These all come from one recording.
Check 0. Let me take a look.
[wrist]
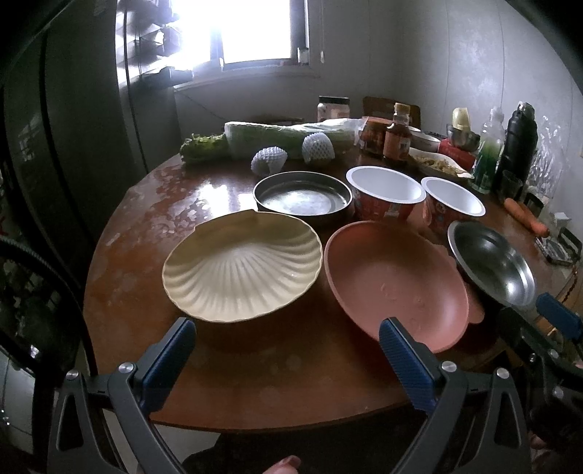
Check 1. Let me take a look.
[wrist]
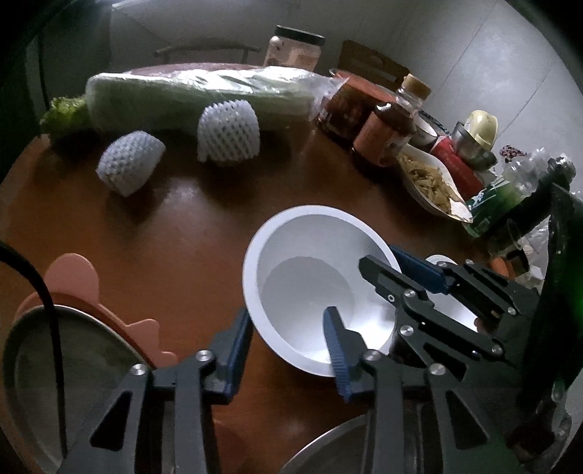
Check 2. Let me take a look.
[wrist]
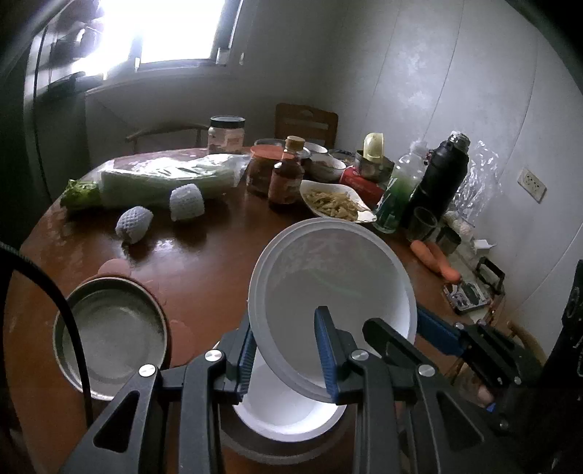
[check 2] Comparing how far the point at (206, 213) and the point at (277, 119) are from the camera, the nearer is the point at (206, 213).
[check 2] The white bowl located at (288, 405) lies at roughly 19.8 centimetres from the camera.
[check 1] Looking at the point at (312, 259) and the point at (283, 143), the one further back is the point at (283, 143).
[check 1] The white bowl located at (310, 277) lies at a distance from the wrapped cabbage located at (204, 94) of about 20.3 centimetres.
